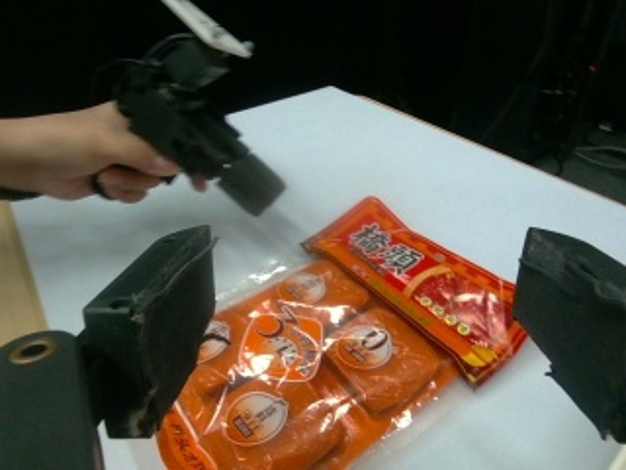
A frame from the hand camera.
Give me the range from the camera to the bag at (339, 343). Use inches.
10.7
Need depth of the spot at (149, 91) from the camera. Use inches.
11.3
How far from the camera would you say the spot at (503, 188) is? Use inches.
17.9
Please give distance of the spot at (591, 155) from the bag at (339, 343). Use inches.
77.1
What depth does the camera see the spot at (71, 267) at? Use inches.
14.8
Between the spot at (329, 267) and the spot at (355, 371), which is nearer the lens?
spot at (355, 371)
